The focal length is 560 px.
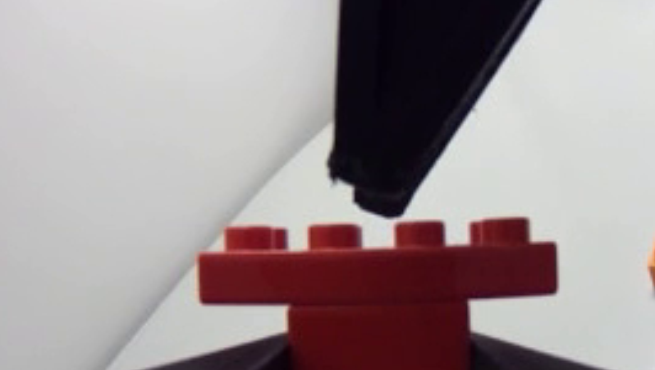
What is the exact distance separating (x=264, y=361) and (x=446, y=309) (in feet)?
0.11

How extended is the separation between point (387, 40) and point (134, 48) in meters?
0.72

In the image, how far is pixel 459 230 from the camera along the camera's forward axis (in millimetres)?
460

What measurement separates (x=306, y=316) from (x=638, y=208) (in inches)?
13.28

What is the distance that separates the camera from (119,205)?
704 millimetres

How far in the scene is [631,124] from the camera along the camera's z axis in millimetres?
429

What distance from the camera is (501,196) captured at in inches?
18.31

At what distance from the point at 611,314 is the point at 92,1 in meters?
0.71

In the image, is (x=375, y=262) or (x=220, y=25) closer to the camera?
(x=375, y=262)

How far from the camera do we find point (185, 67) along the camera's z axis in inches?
30.78

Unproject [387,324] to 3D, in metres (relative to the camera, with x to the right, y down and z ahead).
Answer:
(0.010, 0.024, 0.095)

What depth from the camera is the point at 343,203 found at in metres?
0.63

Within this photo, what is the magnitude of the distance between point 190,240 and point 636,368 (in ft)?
2.06

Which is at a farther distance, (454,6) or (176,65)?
(176,65)

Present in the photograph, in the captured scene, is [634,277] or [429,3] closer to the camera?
[429,3]

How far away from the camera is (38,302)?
0.62 meters

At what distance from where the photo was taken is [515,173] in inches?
18.74

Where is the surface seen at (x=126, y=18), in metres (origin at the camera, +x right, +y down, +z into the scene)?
(-0.282, -0.230, 0.722)

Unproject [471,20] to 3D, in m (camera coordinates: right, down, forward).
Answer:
(0.020, -0.023, 0.075)

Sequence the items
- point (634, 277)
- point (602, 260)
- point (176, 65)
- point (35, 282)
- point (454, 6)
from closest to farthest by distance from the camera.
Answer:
1. point (454, 6)
2. point (634, 277)
3. point (602, 260)
4. point (35, 282)
5. point (176, 65)

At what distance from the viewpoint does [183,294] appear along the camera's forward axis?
2.236 feet

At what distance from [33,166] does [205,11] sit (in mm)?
348

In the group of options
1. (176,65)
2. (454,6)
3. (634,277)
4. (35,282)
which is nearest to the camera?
(454,6)
